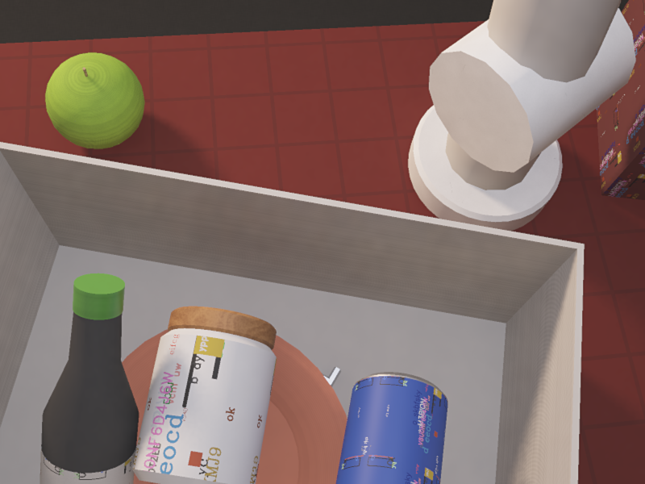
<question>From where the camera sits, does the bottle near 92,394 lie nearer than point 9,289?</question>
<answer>Yes.</answer>
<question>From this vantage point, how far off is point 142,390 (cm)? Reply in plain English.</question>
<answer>The distance from the camera to point 142,390 is 58.2 cm.</answer>
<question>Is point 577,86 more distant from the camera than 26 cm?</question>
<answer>Yes.</answer>
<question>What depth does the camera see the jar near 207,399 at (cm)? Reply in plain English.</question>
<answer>The z-distance from the camera to the jar near 207,399 is 47.4 cm.</answer>
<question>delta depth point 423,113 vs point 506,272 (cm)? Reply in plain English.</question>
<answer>Point 423,113 sits deeper in the scene than point 506,272, by 18.2 cm.</answer>
